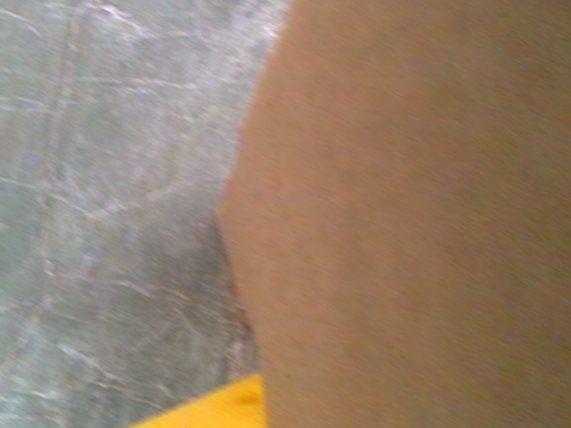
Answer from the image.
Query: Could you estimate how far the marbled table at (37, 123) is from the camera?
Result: Approximately 13.6 centimetres.
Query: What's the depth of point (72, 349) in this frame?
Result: Approximately 13.6 centimetres.
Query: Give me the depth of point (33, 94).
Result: Approximately 13.6 centimetres.
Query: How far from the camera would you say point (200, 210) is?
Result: Approximately 14.4 centimetres.
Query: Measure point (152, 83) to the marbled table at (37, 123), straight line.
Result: Approximately 3.0 centimetres.
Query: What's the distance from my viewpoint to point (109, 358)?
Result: Approximately 13.8 centimetres.
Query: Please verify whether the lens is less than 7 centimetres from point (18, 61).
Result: No.
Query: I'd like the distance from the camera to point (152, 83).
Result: Approximately 14.2 centimetres.
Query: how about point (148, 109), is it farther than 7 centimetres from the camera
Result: Yes.
